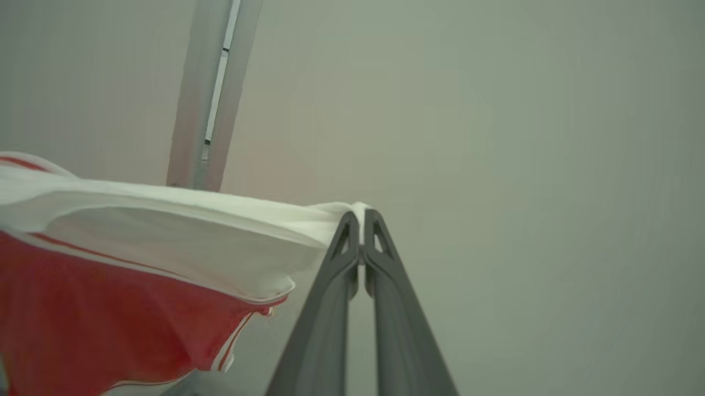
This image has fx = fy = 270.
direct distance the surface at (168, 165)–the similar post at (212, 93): 0.127 m
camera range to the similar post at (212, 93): 0.380 m
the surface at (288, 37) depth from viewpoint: 0.357 m
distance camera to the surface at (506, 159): 0.379 m
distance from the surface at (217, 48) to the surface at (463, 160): 0.375 m
